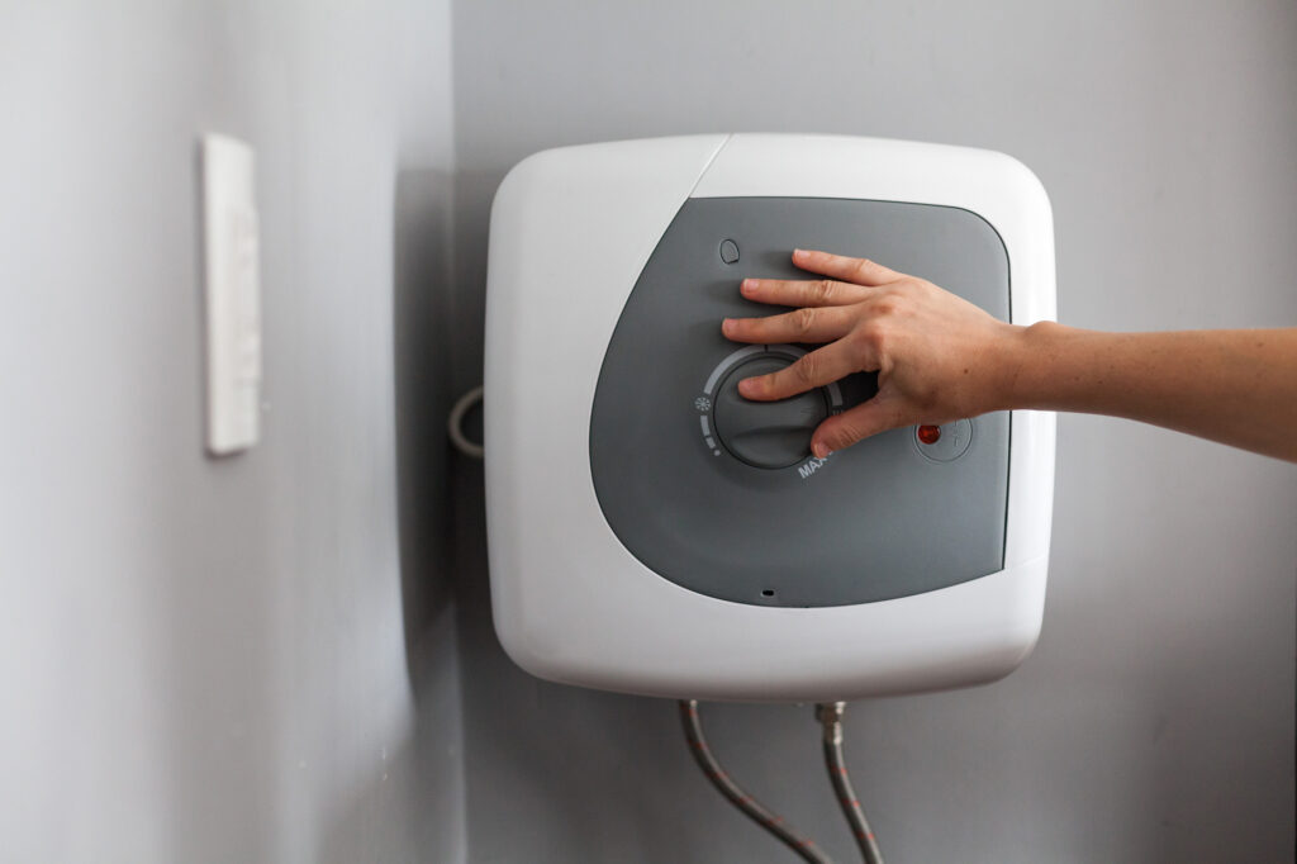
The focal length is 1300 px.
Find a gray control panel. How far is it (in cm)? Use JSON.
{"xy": [758, 455], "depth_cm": 76.9}
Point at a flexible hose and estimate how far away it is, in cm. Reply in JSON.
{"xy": [739, 793], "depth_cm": 94.3}
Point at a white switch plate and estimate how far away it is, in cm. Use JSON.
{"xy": [231, 293], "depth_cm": 59.2}
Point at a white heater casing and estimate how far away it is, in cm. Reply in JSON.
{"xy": [551, 402], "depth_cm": 77.5}
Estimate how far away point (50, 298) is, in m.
0.49
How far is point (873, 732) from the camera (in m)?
1.00
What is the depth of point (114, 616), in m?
0.52
